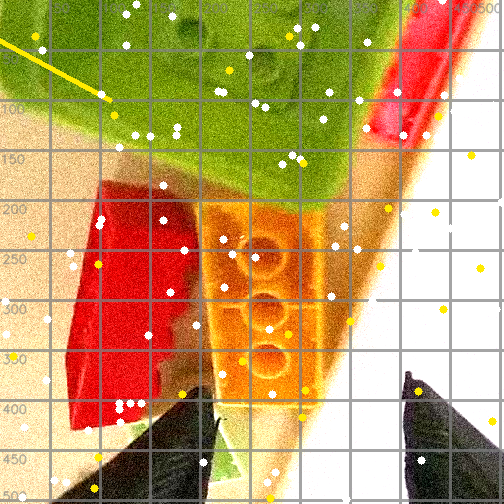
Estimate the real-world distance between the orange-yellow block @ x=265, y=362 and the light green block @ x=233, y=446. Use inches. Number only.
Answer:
1.3
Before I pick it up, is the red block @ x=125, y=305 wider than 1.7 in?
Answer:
no
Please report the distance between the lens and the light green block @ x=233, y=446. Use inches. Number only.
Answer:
5.2
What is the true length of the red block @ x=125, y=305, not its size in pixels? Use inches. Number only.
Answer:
2.8
